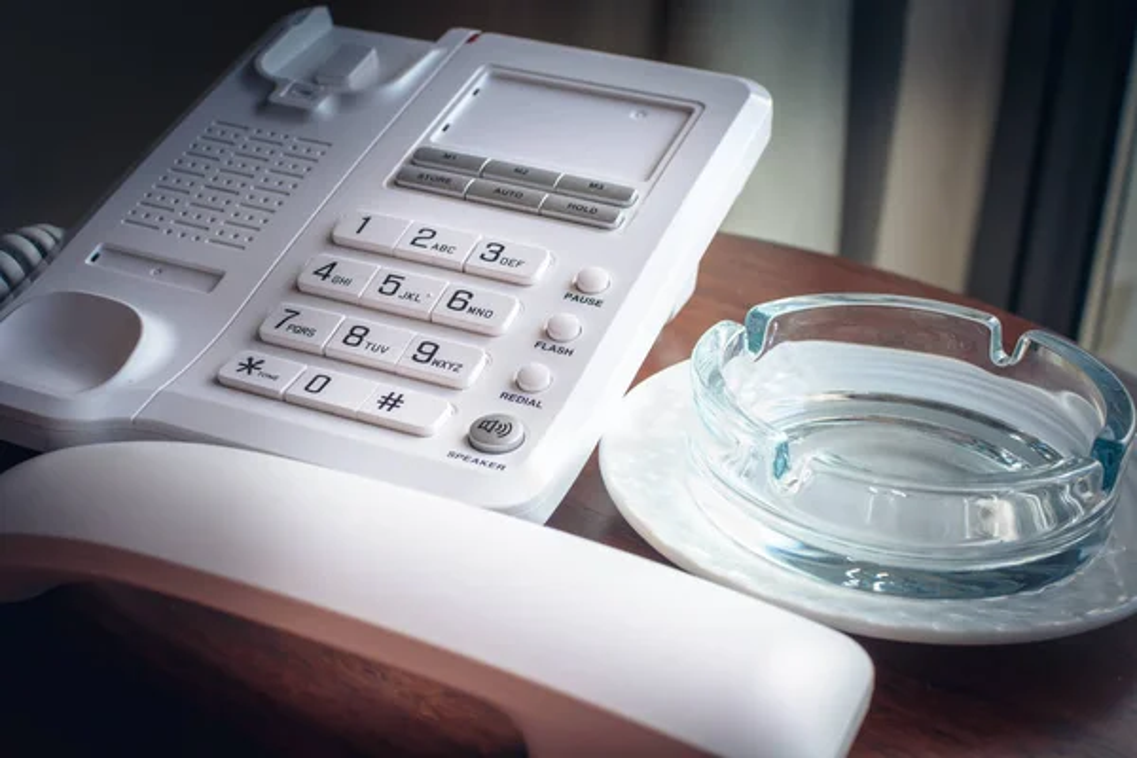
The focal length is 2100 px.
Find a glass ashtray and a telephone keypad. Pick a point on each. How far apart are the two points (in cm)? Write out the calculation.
Glass ashtray: at (904, 444), depth: about 46.6 cm
Telephone keypad: at (381, 334), depth: about 45.8 cm
Offset across the image: about 11.8 cm
Depth offset = 46.6 - 45.8 = 0.8 cm
Distance = sqrt(offset across the image^2 + depth offset^2) = sqrt(11.8^2 + 0.8^2) = 11.8 cm
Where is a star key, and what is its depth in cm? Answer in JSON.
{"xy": [260, 374], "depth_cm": 45.3}
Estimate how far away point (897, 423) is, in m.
0.472
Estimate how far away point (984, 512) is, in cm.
40.5
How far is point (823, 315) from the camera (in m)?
0.482
